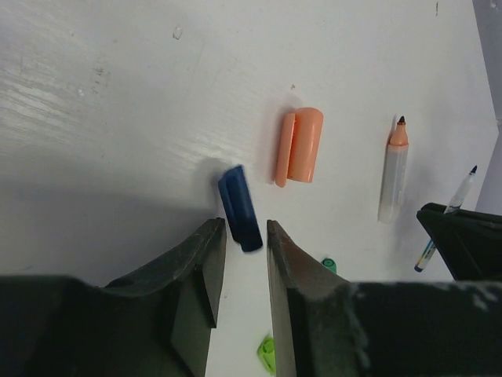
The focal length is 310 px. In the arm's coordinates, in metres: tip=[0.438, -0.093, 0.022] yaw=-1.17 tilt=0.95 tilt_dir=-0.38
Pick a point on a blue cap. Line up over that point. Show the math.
Blue cap: at (234, 192)
Where the gripper would land: (240, 223)
Gap right in the picture: about -0.002 m
Gap up in the picture: about 0.016 m
Picture right, in the arm's axes = (cos(yaw), sin(yaw)) = (cos(-1.17), sin(-1.17)) = (0.390, -0.921)
Picture up, in the arm's axes = (-sin(yaw), cos(yaw)) = (0.921, 0.390)
Move = gap right * picture right + gap up * picture up = -0.002 * (0.390, -0.921) + 0.016 * (0.921, 0.390) = (0.014, 0.008) m
Target = tip + move = (0.438, -0.093) + (0.014, 0.008) = (0.452, -0.085) m
Length of the move = sqrt(0.014^2 + 0.008^2) = 0.016 m
Lined up already (within 0.02 m)? 0.016 < 0.02, so yes
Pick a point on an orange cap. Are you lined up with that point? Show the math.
Orange cap: at (302, 125)
Where the gripper would land: (240, 223)
Gap right in the picture: about 0.040 m
Gap up in the picture: about 0.046 m
Picture right, in the arm's axes = (cos(yaw), sin(yaw)) = (cos(-1.17), sin(-1.17)) = (0.390, -0.921)
Picture up, in the arm's axes = (-sin(yaw), cos(yaw)) = (0.921, 0.390)
Move = gap right * picture right + gap up * picture up = 0.040 * (0.390, -0.921) + 0.046 * (0.921, 0.390) = (0.058, -0.019) m
Target = tip + move = (0.438, -0.093) + (0.058, -0.019) = (0.496, -0.112) m
Length of the move = sqrt(0.058^2 + (-0.019)^2) = 0.061 m
Lined up (within 0.02 m)? 0.061 >= 0.02, so no
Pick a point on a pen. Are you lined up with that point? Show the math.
Pen: at (453, 206)
Where the gripper would land: (240, 223)
Gap right in the picture: about 0.265 m
Gap up in the picture: about -0.045 m, after correcting for the viewing angle (in raw pixels, the point is above the landing spot)
Picture right, in the arm's axes = (cos(yaw), sin(yaw)) = (cos(-1.17), sin(-1.17)) = (0.390, -0.921)
Picture up, in the arm's axes = (-sin(yaw), cos(yaw)) = (0.921, 0.390)
Move = gap right * picture right + gap up * picture up = 0.265 * (0.390, -0.921) + (-0.045) * (0.921, 0.390) = (0.062, -0.262) m
Target = tip + move = (0.438, -0.093) + (0.062, -0.262) = (0.500, -0.355) m
Length of the move = sqrt(0.062^2 + (-0.262)^2) = 0.269 m
Lined up (within 0.02 m)? 0.269 >= 0.02, so no
